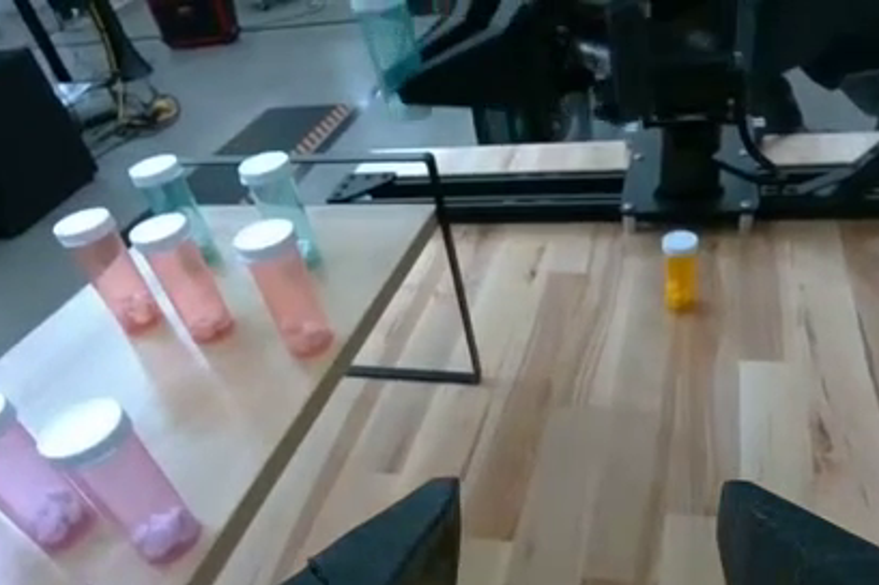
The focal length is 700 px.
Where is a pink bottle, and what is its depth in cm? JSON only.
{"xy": [265, 239], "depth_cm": 30.0}
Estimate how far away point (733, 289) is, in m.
0.573
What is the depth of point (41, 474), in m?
0.246
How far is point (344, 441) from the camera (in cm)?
49.9
